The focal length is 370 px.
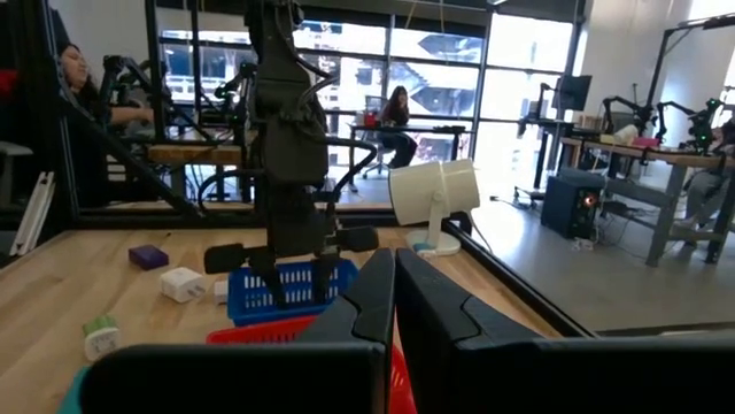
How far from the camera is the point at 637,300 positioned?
7.600 ft

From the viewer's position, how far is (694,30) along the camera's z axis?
3.356 metres

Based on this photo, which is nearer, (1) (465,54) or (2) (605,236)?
(2) (605,236)

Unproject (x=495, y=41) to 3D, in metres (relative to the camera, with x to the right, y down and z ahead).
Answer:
(1.509, -1.870, 4.304)

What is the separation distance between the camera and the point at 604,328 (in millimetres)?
1997

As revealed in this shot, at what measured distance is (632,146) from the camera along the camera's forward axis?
3035 mm

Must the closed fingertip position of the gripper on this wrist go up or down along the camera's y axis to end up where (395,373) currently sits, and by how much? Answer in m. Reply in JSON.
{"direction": "down", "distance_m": 0.124}

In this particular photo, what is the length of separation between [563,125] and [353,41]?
2.411 metres

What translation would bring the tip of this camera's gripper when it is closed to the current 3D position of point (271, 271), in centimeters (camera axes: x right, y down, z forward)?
(-11.1, 5.4, 29.0)

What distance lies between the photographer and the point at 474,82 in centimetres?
441.1

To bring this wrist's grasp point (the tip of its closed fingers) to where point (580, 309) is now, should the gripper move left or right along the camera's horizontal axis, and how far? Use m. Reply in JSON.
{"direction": "right", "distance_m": 1.248}

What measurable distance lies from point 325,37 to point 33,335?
427.2 cm

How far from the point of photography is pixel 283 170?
34.2 centimetres

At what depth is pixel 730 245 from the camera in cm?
330.6

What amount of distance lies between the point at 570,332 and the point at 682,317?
2375 mm

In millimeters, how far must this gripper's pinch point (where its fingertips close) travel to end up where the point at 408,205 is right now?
552

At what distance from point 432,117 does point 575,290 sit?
2.654 meters

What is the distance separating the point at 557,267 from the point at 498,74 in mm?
2607

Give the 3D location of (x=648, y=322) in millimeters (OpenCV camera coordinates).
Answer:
(1590, 668, 2075)

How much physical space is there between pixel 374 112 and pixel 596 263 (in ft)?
8.563

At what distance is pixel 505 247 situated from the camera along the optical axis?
3.023 meters

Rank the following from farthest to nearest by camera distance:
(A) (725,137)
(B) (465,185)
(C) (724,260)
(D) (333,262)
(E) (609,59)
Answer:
(E) (609,59), (C) (724,260), (A) (725,137), (B) (465,185), (D) (333,262)

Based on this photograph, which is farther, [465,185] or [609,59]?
[609,59]

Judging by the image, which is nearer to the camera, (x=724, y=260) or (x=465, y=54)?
(x=724, y=260)

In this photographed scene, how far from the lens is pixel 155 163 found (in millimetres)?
1647

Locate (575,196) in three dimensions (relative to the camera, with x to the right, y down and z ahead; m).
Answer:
(1.817, -0.065, 3.203)

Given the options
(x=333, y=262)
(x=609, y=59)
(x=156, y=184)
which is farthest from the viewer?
(x=609, y=59)
